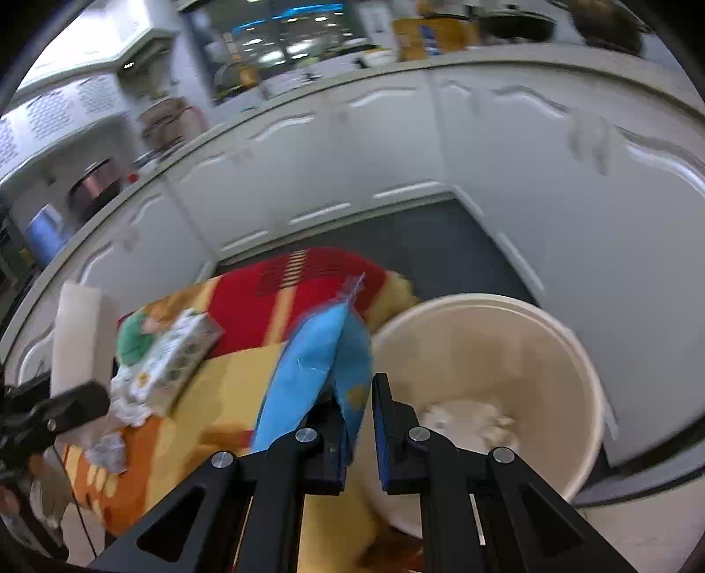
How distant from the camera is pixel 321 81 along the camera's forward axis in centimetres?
81.7

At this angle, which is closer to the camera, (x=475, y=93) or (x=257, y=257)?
(x=475, y=93)

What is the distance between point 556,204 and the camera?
1.502 feet

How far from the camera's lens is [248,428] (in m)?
0.19

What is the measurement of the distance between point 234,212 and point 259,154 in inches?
13.75

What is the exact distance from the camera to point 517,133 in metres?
0.48

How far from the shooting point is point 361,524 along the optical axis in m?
0.15

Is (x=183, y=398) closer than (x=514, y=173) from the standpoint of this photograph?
Yes

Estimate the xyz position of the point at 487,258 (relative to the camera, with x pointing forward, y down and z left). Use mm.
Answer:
(923, -202, -497)

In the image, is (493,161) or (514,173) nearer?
(514,173)

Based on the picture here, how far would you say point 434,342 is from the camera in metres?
0.33

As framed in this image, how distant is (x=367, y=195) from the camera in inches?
49.70

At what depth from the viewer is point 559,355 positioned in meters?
0.23

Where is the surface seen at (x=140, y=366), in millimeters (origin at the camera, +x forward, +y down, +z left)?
(255, 65, 262)

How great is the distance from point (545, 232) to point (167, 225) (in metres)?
1.52

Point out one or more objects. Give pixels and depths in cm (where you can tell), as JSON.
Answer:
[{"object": "cream bin", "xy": [586, 375]}, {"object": "blue snack bag", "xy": [326, 353], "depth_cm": 8.6}]

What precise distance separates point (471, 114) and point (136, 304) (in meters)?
1.42

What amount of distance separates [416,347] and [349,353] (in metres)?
0.25
